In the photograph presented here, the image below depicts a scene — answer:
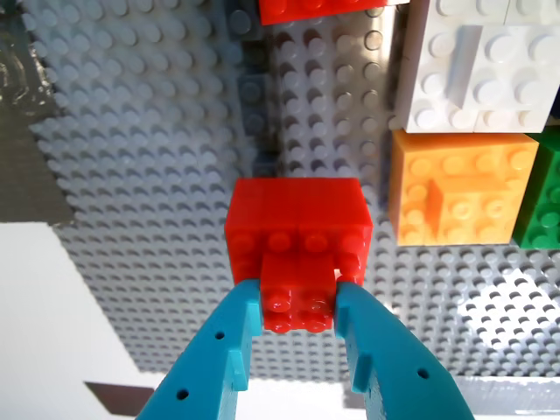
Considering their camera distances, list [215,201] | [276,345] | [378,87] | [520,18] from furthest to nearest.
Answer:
[276,345] > [215,201] > [378,87] > [520,18]

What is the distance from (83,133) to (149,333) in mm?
110

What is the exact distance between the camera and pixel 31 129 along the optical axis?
0.11m

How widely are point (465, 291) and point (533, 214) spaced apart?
0.176 feet

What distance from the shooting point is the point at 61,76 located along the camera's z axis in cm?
9.8

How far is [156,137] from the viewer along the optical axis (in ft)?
0.34

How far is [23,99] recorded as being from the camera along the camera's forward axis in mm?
103

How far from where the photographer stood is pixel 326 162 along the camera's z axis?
10.2 cm

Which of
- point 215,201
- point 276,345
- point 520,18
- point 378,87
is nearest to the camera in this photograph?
point 520,18

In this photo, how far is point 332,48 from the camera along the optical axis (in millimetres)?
84

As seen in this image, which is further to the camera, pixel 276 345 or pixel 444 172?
pixel 276 345

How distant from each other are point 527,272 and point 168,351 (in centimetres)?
17.4

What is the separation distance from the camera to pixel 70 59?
9.5 centimetres

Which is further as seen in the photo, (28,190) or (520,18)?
(28,190)

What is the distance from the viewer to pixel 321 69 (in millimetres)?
87

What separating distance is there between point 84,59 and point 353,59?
0.08 metres

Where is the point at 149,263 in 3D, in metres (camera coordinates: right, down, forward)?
(-0.059, 0.025, 0.137)

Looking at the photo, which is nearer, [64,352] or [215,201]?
[215,201]

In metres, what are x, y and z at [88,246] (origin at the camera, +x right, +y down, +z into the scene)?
(-0.086, 0.017, 0.136)

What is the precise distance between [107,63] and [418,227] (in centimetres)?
10.5

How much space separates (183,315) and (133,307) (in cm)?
2.6

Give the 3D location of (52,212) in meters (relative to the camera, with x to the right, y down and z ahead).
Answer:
(-0.095, 0.002, 0.127)

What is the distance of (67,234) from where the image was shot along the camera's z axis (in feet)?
0.44
